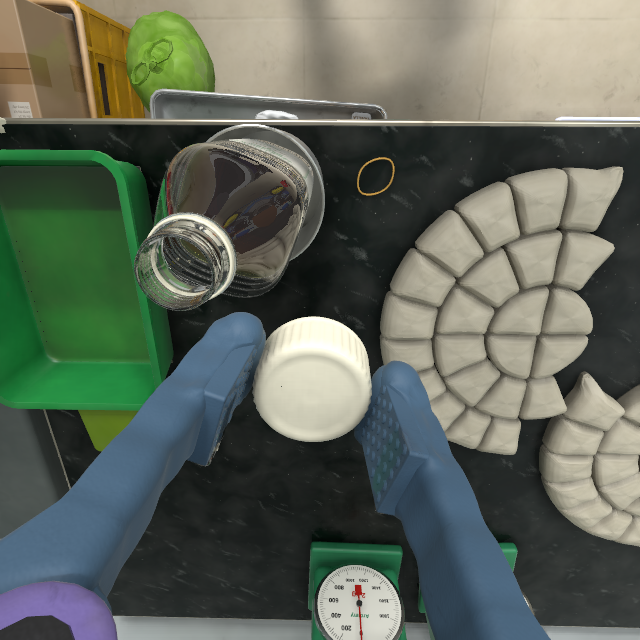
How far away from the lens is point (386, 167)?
1.302 ft

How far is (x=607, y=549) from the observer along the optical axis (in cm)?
60.8

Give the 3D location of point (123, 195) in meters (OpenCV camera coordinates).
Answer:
(-0.161, -0.102, 0.339)

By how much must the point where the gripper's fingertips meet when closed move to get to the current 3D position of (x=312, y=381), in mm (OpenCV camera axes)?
(0, -1, -15)

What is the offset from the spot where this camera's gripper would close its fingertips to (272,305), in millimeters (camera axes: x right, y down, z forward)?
(-50, -35, 324)

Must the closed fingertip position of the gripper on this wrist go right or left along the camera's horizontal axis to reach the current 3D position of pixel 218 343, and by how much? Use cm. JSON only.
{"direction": "left", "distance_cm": 2.5}

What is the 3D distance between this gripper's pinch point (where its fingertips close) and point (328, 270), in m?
0.314

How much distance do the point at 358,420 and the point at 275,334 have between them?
37 mm

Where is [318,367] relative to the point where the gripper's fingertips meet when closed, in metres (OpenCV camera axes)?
(0.002, -0.005, -0.017)

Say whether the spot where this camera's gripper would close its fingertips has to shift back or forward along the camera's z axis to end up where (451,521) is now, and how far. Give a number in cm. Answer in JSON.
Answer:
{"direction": "back", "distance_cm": 4.8}

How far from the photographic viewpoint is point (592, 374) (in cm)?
48.6

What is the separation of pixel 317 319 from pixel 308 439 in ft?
0.123

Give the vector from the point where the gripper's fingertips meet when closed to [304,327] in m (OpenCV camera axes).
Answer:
(-0.002, -0.017, -0.010)

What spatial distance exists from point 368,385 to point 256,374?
3.3 centimetres

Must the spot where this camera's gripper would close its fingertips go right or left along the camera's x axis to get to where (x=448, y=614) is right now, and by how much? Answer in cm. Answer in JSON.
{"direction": "right", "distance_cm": 2.7}

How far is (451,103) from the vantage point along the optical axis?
116.8 centimetres

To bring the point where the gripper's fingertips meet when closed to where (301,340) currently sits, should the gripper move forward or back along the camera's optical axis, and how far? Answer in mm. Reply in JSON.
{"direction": "back", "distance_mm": 18}

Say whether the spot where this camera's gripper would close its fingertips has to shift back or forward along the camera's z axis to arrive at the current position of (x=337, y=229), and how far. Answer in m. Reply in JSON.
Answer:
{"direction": "forward", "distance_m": 0.288}

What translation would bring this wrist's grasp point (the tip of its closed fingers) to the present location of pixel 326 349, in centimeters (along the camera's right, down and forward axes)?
(0.4, -1.1, -1.9)

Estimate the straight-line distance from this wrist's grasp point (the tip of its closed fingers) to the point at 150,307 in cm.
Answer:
31.3
